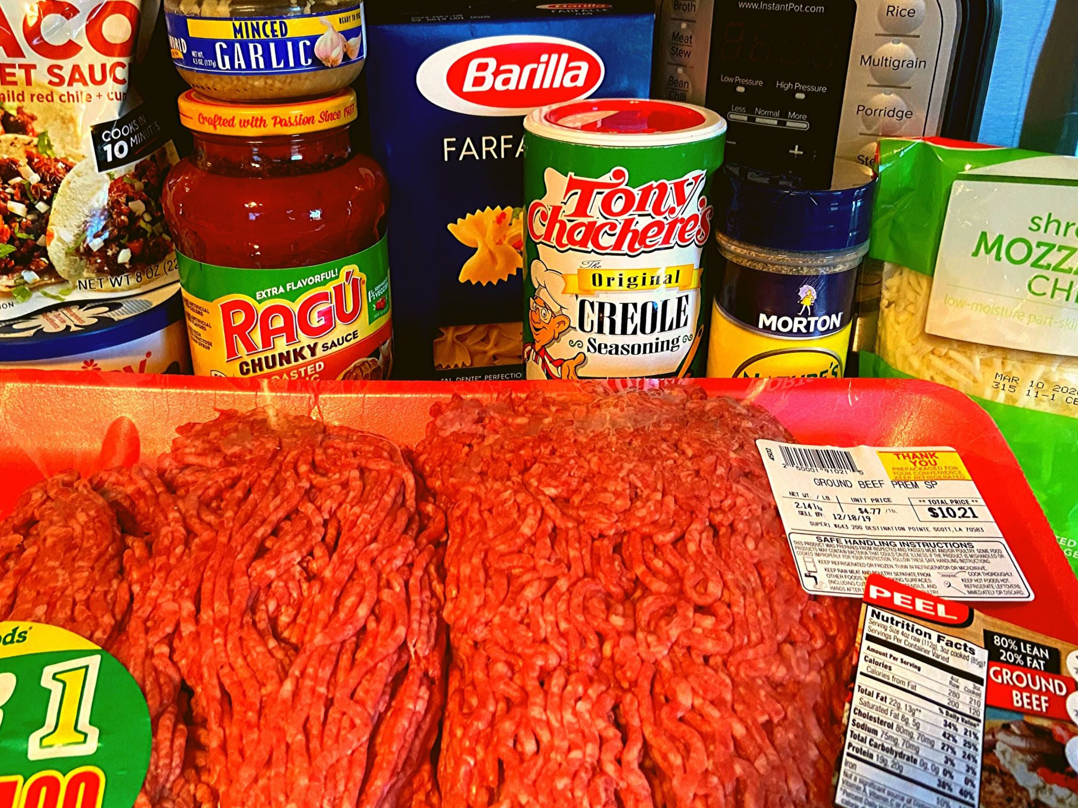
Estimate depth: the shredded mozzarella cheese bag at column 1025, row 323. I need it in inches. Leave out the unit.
16.2
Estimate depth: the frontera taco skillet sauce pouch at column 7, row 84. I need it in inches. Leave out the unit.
17.1
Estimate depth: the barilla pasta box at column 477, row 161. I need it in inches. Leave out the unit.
18.2
